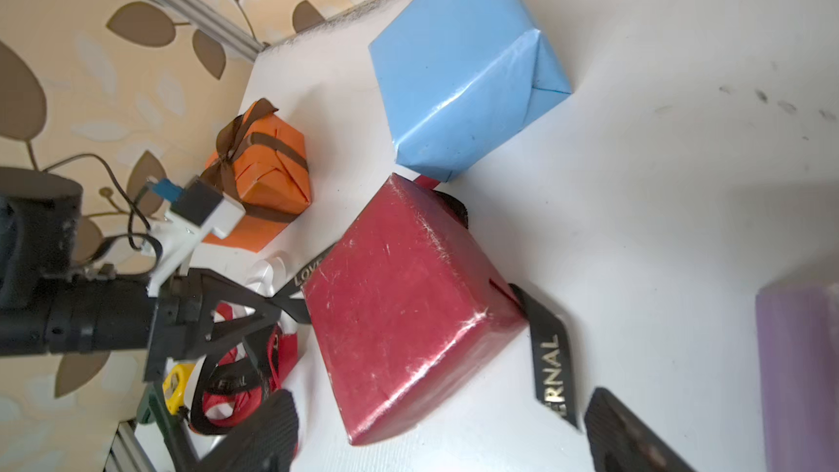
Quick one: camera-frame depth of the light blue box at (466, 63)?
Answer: 0.242 m
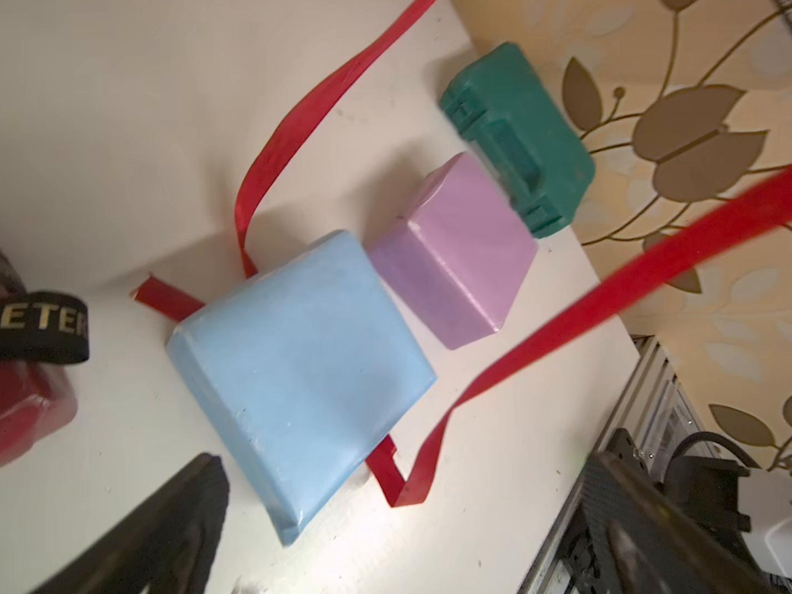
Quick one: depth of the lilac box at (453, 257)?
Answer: 0.329 m
